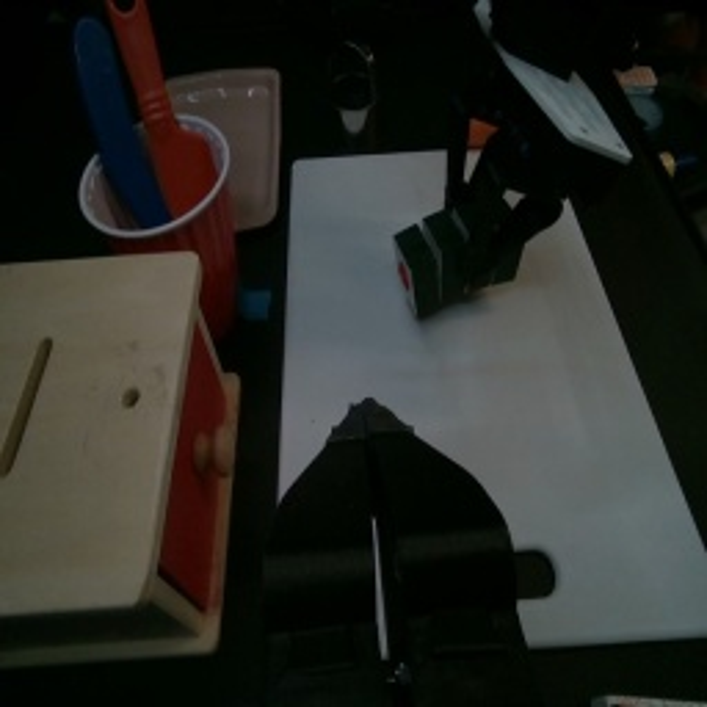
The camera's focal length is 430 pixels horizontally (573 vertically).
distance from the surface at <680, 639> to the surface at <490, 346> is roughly 0.174 m
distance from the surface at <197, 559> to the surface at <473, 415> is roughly 0.193 m
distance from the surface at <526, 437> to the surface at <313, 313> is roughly 0.176 m
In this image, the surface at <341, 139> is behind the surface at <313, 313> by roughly 0.108 m.
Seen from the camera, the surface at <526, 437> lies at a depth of 0.295 m.
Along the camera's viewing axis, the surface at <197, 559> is 0.240 m out.
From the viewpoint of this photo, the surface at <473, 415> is 0.304 m away.
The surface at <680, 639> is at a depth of 0.237 m.
